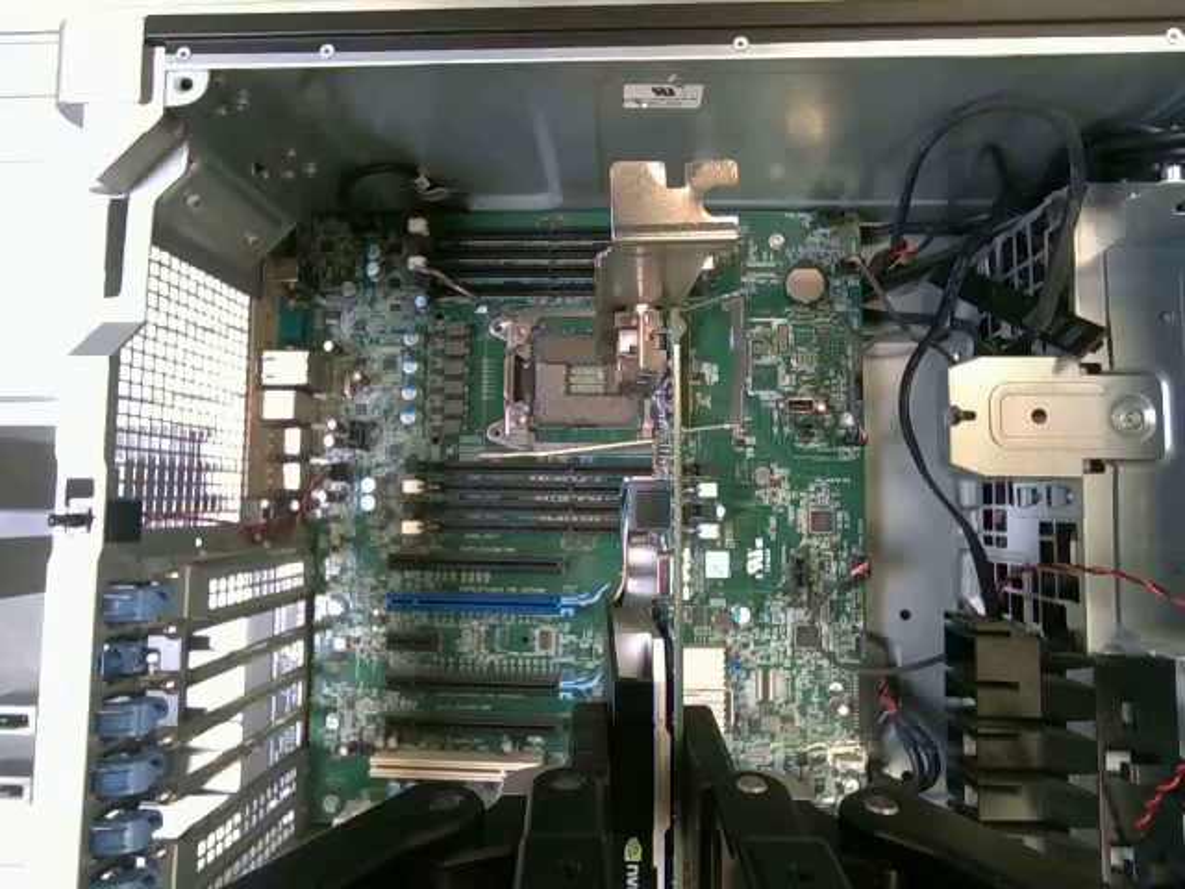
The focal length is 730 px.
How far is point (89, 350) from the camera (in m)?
0.24
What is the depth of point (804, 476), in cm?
36.6
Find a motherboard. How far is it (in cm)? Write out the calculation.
Position in the image: (474, 486)
Opposite edges: (309, 520), (864, 506)
Size in pixels = sqrt((864 - 309)^2 + (520 - 506)^2) = 555 px
Actual size: about 28.7 cm
Depth = focal length * actual size / size in pixels = 730 * 28.7 / 555 = 37.7 cm
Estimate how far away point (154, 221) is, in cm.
26.1
